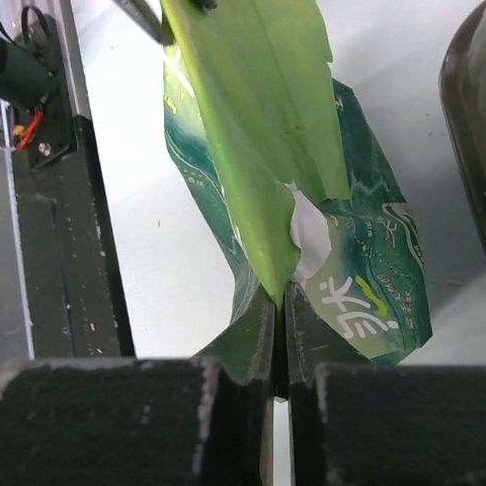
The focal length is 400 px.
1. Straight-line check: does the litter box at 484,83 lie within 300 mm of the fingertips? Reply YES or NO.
YES
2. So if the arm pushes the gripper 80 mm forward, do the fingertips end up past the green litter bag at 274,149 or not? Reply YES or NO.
YES
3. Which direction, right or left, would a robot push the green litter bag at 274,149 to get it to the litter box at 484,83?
Right
